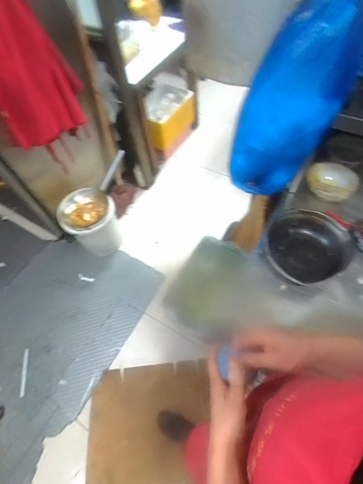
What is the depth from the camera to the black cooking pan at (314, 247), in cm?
77.8
